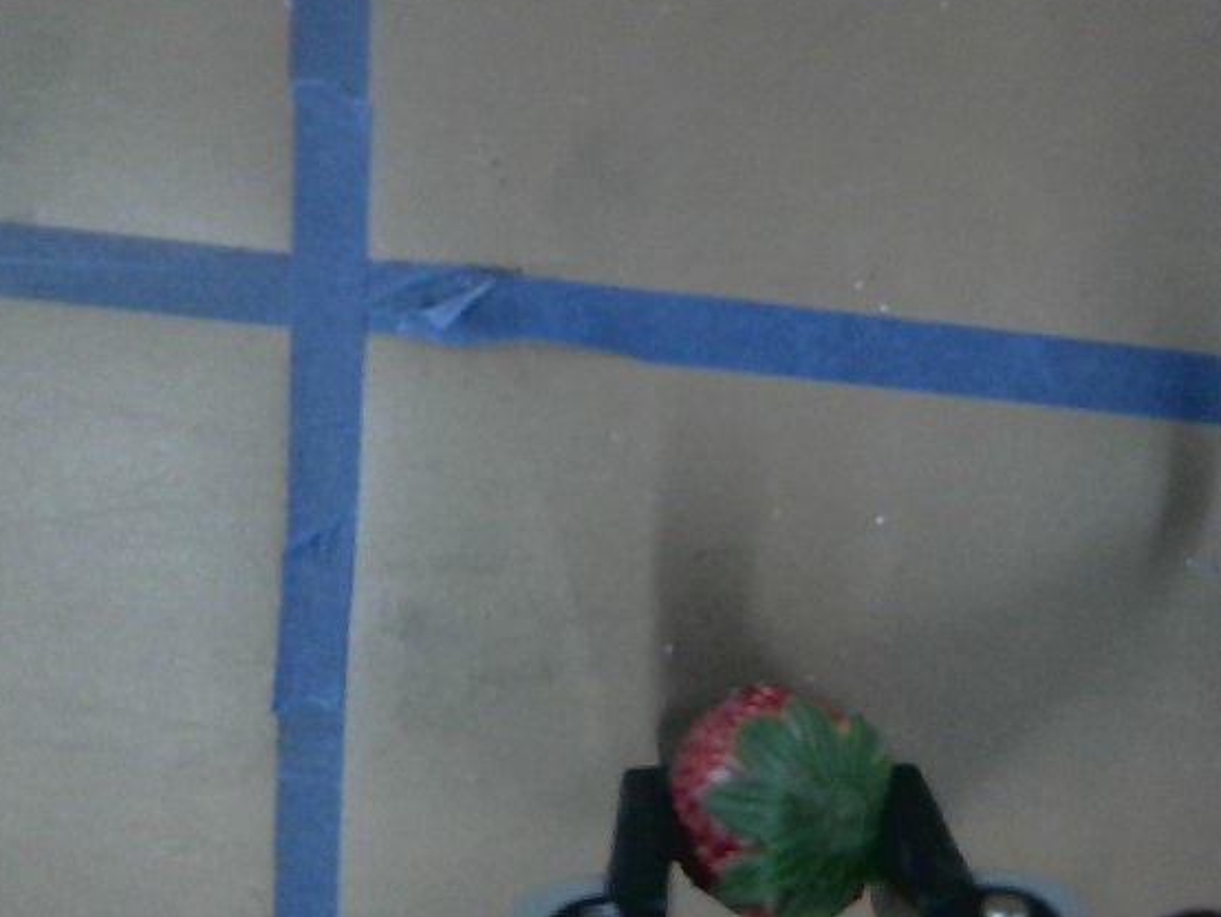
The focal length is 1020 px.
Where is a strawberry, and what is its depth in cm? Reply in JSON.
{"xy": [781, 779], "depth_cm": 13.6}
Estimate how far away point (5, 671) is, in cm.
15.2
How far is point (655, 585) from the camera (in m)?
0.152
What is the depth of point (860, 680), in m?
0.158
